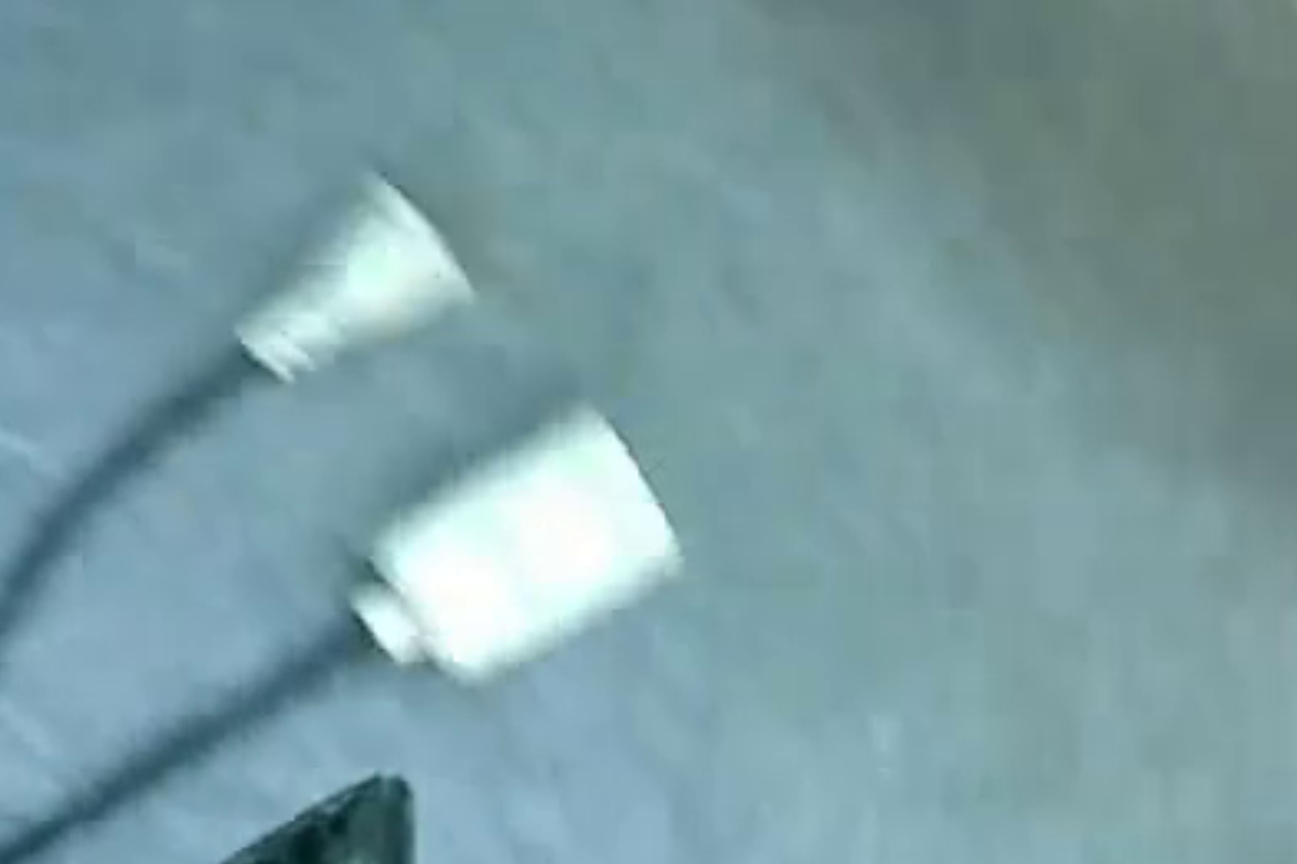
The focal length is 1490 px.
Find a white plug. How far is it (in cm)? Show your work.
Pixel: (554, 537)
Edges: (378, 641), (645, 481)
Size in pixels = sqrt((645 - 378)**2 + (641 - 481)**2) = 311 px
Actual size ~ 6.1 cm
Distance from the camera = focal length * actual size / size in pixels = 1490 * 6.1 / 311 = 29.2 cm
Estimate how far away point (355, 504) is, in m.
0.282
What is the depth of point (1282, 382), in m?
0.347
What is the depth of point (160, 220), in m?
0.272
